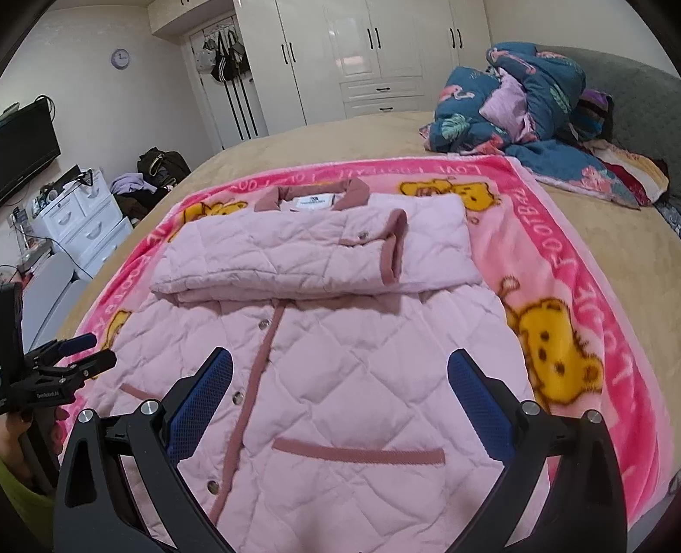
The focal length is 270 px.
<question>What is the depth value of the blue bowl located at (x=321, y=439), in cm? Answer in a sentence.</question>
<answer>This image doesn't seem to have a blue bowl in it.</answer>
<question>Give the pixel coordinates of a snap.</question>
<answer>(x=363, y=235)</answer>
<question>camera to the spot at (x=283, y=412) longer than camera to the spot at (x=318, y=467)?</question>
<answer>yes</answer>
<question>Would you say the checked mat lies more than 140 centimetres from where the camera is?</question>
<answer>I'd need a view that shows the checked mat, and this one doesn't.</answer>
<question>Find the crumpled dark blue floral quilt. Give the pixel, then the depth in cm.</question>
<answer>(x=520, y=106), 61.5 centimetres</answer>
<question>Give the depth of the tan bedspread located at (x=343, y=136) relative to the camera. (Unit: cm) Answer in a sentence.</question>
<answer>From the lens, the tan bedspread located at (x=343, y=136) is about 108.8 centimetres away.</answer>
